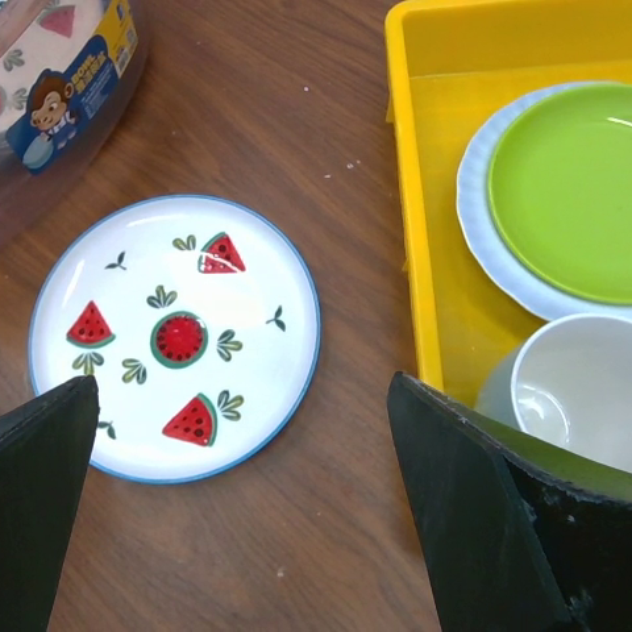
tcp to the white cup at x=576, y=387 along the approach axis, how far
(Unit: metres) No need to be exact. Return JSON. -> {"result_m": 0.08}
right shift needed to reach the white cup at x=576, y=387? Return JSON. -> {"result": true}
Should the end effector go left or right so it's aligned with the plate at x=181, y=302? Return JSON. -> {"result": "left"}
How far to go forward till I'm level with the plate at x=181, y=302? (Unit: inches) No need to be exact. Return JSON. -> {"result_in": 7}
